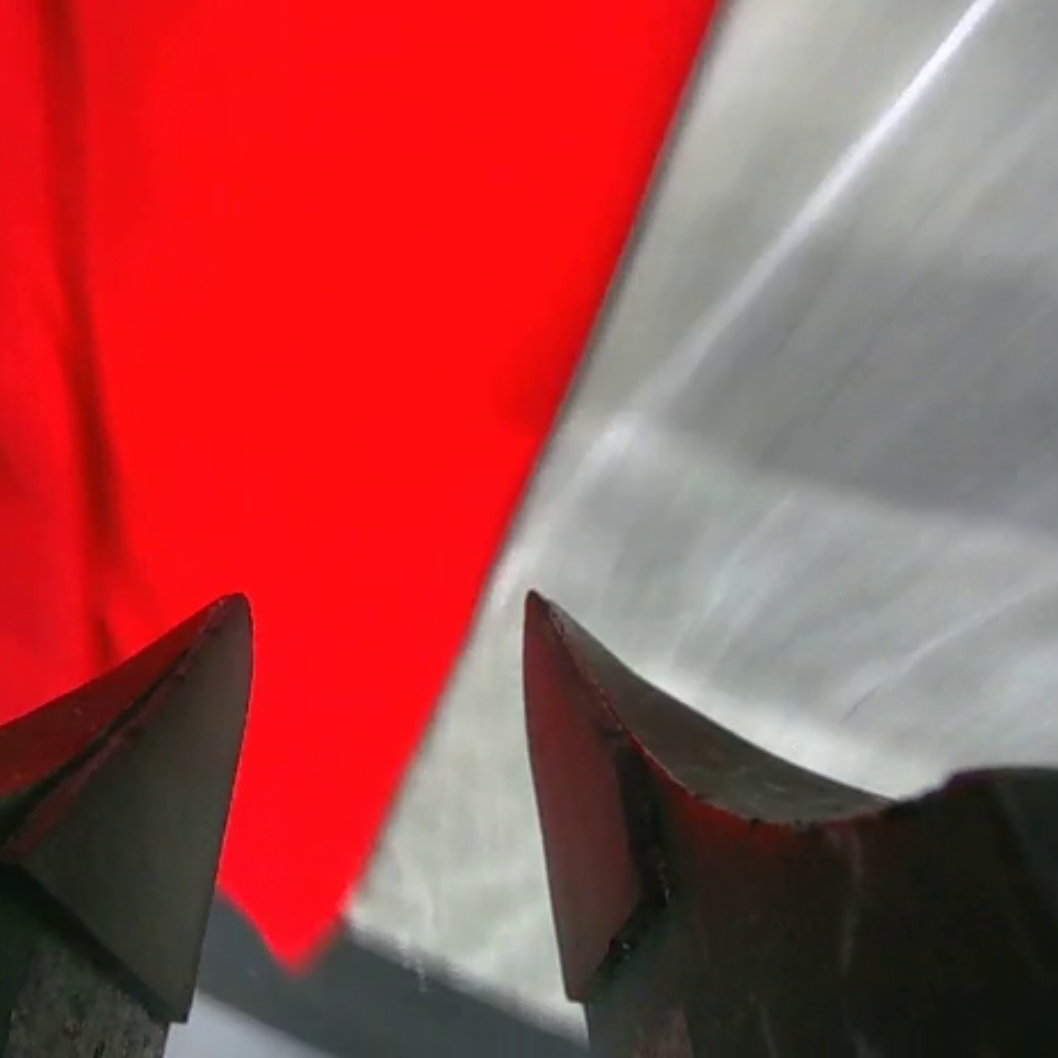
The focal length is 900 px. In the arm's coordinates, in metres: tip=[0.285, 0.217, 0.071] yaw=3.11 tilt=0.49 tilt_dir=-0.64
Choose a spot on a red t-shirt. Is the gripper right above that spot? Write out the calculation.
Red t-shirt: pixel (283, 261)
Where the gripper would land: (502, 452)
Error right in the picture ≈ -0.049 m
Error up in the picture ≈ 0.035 m
Picture right, in the arm's axes = (cos(yaw), sin(yaw)) = (cos(3.11), sin(3.11)) = (-1.000, 0.032)
Picture up, in the arm's axes = (-sin(yaw), cos(yaw)) = (-0.032, -1.000)
Move = error right · picture right + error up · picture up = -0.049 · (-1.000, 0.032) + 0.035 · (-0.032, -1.000) = (0.048, -0.037) m
Goal = tip + move = (0.285, 0.217) + (0.048, -0.037) = (0.333, 0.180) m
Length of the move = √(0.048² + (-0.037)²) = 0.061 m
Lined up (within 0.02 m)? 0.061 ≥ 0.02, so no
